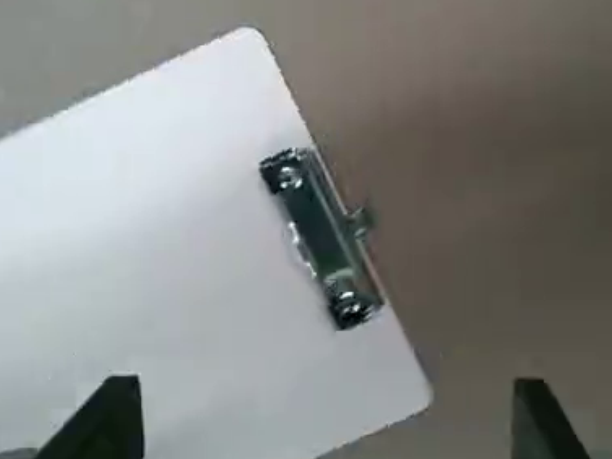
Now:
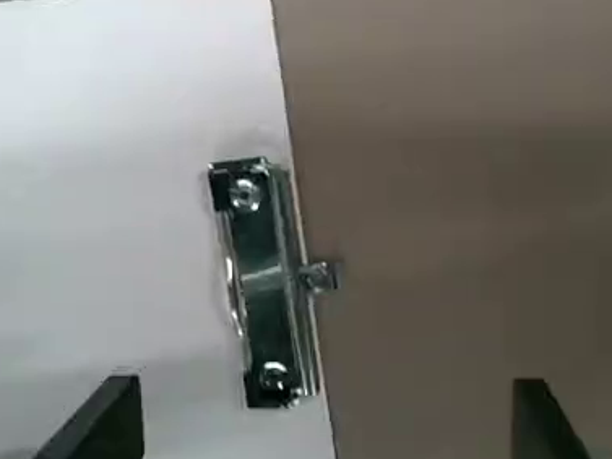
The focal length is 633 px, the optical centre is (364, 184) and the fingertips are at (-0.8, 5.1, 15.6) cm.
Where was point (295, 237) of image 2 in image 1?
[333, 197]
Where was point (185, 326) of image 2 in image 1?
[273, 280]
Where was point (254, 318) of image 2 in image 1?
[322, 264]
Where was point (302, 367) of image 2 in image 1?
[368, 290]
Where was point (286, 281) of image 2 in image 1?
[336, 230]
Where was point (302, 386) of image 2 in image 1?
[372, 305]
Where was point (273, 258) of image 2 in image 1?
[322, 217]
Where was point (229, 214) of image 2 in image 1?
[282, 195]
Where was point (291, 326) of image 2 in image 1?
[350, 262]
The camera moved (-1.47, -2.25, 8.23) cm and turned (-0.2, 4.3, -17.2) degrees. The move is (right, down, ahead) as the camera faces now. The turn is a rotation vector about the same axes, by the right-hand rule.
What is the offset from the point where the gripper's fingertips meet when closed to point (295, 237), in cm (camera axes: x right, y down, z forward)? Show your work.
Match in image 1: (333, 197)
Lens distortion: small
Corrected for the turn = (333, 197) rotated by (0.2, -4.3, 17.2) degrees = (284, 178)
Shift in y = 178 − 237 = -59 px
Pixels from centre = 178 − 184 = -6 px
Depth = (focal length × move down − pixels from centre × move ahead) ÷ shift = (633 × (-2.25) − (-6) × 8.23) ÷ (-59) = (-1424.25 − (-49.38)) ÷ (-59) = -1374.87 ÷ (-59) = 23.3 cm
Right of the camera = (x − centre x) × depth ÷ focal length = (295 − 364) × 23.3 ÷ 633 = -2.5 cm
Down from the camera = (y − centre y) × depth ÷ focal length = (237 − 184) × 23.3 ÷ 633 = 2.0 cm
From the fingertips = (right, down, depth) − fingertips = (-2.5, 2.0, 23.3) − (-0.8, 5.1, 15.6) = (-1.7, -3.1, 7.7) cm
If I closed now, would that point be between the fingertips? no
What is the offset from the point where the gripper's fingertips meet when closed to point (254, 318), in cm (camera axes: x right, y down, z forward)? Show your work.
Match in image 1: (322, 264)
Lens distortion: small
Corrected for the turn = (322, 264) rotated by (0.2, -4.3, 17.2) degrees = (253, 239)
Shift in y = 239 − 318 = -79 px
Pixels from centre = 239 − 184 = 55 px
Depth = (focal length × move down − pixels from centre × move ahead) ÷ shift = (633 × (-2.25) − 55 × 8.23) ÷ (-79) = (-1424.25 − 452.65) ÷ (-79) = -1876.9 ÷ (-79) = 23.8 cm
Right of the camera = (x − centre x) × depth ÷ focal length = (254 − 364) × 23.8 ÷ 633 = -4.1 cm
Down from the camera = (y − centre y) × depth ÷ focal length = (318 − 184) × 23.8 ÷ 633 = 5.0 cm
From the fingertips = (right, down, depth) − fingertips = (-4.1, 5.0, 23.8) − (-0.8, 5.1, 15.6) = (-3.3, -0.1, 8.2) cm
If I closed now, would that point be between the fingertips? no
